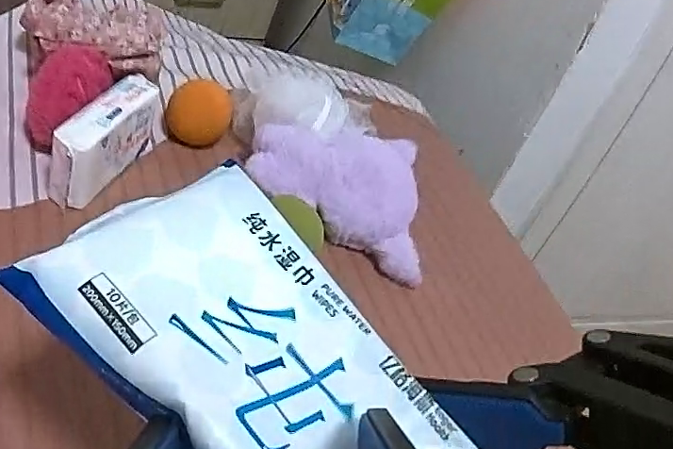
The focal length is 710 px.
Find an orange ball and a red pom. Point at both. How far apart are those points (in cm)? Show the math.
Orange ball: pixel (199, 111), depth ≈ 41.4 cm
Red pom: pixel (64, 89), depth ≈ 36.1 cm
Offset in the image plane ≈ 6.9 cm
Depth offset = 41.4 - 36.1 = 5.3 cm
Straight-line distance = √(offset in the image plane² + depth offset²) = √(6.9² + 5.3²) = 8.7 cm
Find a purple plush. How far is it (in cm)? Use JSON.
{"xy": [342, 183], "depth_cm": 39.7}
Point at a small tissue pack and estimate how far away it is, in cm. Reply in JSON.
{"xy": [102, 142], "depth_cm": 34.5}
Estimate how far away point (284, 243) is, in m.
0.201
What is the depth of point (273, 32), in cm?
138.7
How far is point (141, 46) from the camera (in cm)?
38.3
